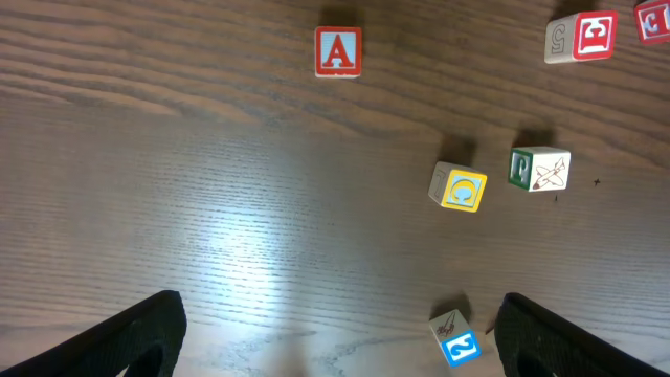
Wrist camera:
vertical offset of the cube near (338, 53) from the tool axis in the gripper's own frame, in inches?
2 in up

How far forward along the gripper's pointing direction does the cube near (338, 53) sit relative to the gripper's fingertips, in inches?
6 in

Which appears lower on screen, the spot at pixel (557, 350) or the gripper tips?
the spot at pixel (557, 350)

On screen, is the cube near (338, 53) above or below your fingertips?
above

